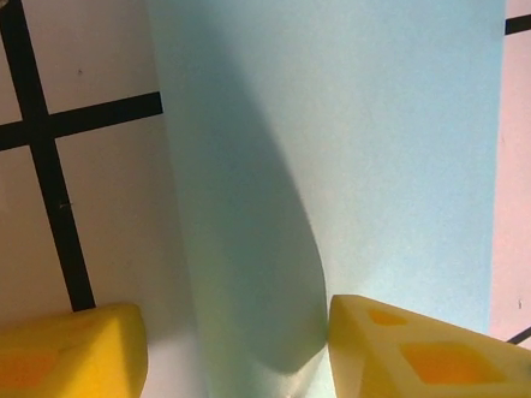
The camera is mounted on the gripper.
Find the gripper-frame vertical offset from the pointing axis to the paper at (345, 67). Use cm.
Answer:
up by 4 centimetres
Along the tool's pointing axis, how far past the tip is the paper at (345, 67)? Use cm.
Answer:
3 centimetres
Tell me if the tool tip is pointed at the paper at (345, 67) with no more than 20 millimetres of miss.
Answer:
no
